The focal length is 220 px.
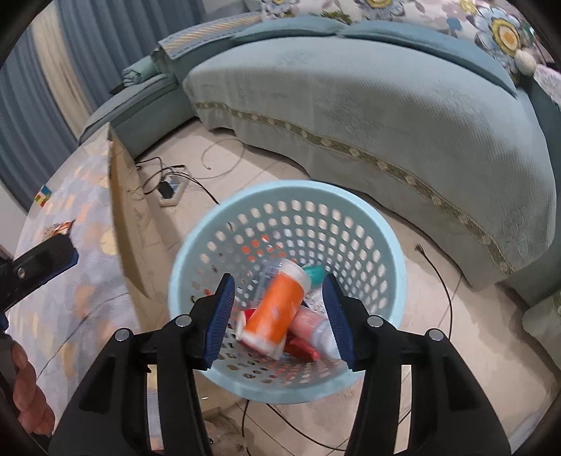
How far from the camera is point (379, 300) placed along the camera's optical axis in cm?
23.0

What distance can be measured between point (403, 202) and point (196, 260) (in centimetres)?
51.3

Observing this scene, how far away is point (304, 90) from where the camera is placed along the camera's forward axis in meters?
0.471

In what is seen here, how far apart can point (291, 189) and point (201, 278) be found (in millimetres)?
175

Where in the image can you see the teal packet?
[313, 272]

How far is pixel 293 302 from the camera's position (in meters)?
0.283

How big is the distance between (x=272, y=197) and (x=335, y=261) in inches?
6.45

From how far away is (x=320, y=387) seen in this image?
0.149 metres

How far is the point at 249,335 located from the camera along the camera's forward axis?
9.77 inches

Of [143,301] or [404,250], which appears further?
[404,250]

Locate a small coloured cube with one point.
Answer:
(41,195)

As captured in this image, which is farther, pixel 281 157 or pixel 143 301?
pixel 281 157

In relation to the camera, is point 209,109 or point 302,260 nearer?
point 302,260

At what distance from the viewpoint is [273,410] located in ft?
1.214

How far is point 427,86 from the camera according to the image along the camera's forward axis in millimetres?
279

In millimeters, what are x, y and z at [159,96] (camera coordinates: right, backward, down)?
(-732, -975, -796)

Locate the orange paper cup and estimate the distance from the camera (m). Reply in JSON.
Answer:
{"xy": [274, 310], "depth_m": 0.270}

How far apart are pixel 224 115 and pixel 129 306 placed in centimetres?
96.5

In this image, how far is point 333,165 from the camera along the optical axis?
601mm

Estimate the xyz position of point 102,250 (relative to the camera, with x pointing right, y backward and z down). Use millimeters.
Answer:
(-222, -201, 29)
